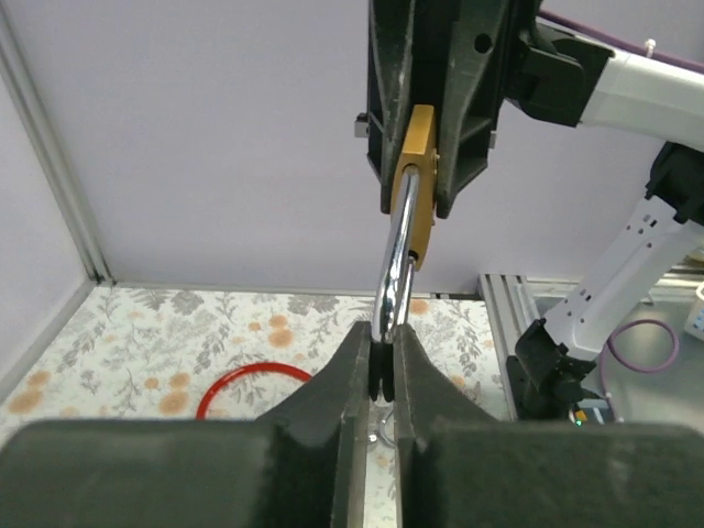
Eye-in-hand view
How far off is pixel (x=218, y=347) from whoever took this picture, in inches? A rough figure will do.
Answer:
~30 inches
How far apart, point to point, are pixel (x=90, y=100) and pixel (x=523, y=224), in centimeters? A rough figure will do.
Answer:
~73 centimeters
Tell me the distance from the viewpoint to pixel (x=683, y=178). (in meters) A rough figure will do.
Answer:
~0.43 meters
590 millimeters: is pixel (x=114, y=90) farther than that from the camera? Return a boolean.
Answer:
true
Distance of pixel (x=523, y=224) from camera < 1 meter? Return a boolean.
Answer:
true
